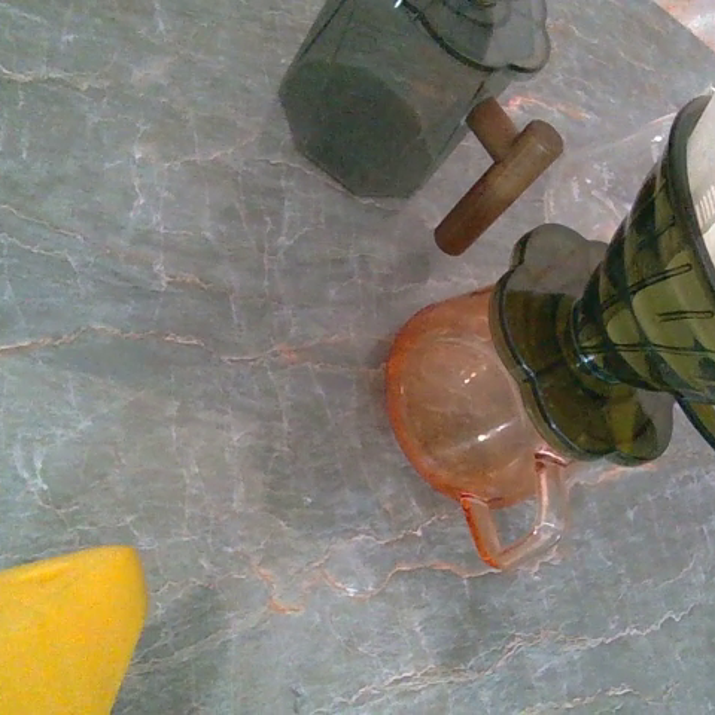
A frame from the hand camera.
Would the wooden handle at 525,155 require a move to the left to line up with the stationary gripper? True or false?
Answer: True
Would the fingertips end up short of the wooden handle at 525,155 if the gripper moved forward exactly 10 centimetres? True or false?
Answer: True
